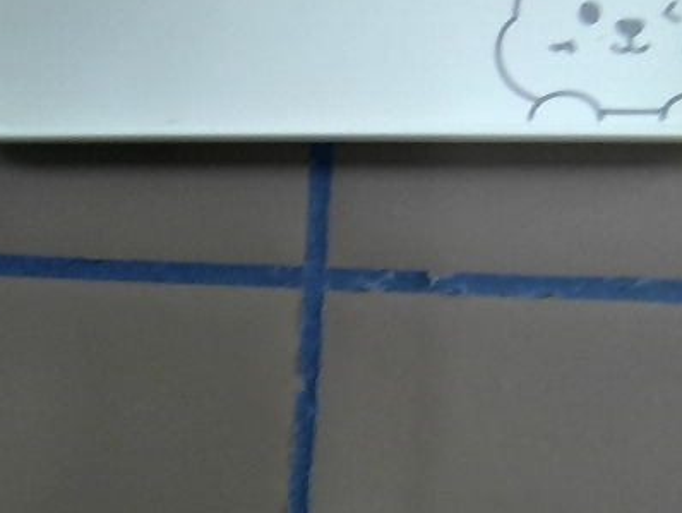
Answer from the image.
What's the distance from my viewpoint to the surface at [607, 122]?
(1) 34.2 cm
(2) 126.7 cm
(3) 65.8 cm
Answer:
1
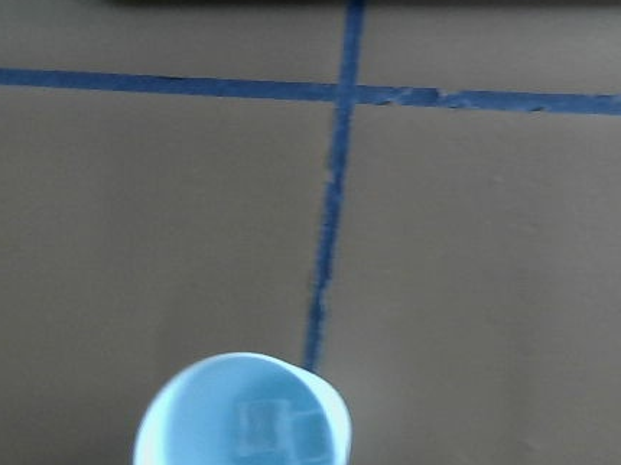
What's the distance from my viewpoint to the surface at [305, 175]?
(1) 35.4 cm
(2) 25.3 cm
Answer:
1
